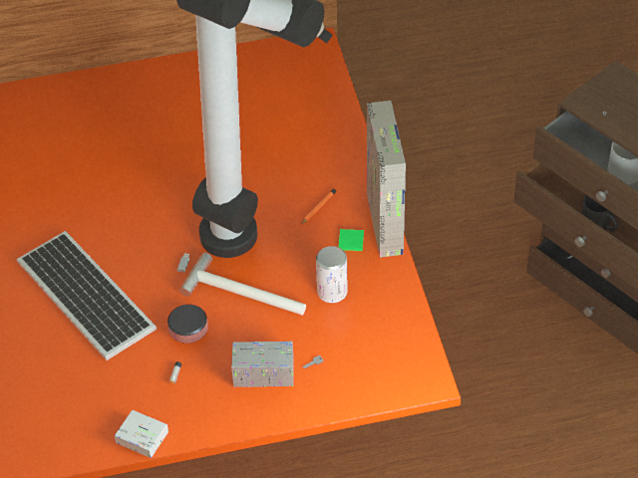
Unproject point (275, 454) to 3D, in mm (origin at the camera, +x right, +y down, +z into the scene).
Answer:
(-115, 575, 4036)

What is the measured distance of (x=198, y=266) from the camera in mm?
3348

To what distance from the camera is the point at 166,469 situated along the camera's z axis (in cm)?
401.4

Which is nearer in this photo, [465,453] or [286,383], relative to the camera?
[286,383]

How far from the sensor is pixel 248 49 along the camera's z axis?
3846 millimetres

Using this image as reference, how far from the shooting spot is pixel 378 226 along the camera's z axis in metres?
3.34

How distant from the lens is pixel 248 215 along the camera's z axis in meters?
3.35

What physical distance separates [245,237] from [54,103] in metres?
0.69

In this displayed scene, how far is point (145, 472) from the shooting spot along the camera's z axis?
401.0cm

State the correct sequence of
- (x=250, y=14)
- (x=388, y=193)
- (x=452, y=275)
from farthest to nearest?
(x=452, y=275) > (x=388, y=193) > (x=250, y=14)

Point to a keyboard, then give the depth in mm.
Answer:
(86, 295), 3315 mm

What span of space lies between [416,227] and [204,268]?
1.31 metres

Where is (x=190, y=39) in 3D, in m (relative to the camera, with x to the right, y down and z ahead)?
(-0.323, -0.503, 3.817)

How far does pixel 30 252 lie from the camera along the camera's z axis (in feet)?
11.17

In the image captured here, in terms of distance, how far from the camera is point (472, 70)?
498.6 centimetres

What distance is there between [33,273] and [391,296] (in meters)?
0.80

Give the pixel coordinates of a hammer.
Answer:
[234,287]

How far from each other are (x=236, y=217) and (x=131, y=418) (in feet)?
1.67

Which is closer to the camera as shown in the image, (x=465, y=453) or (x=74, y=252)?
(x=74, y=252)
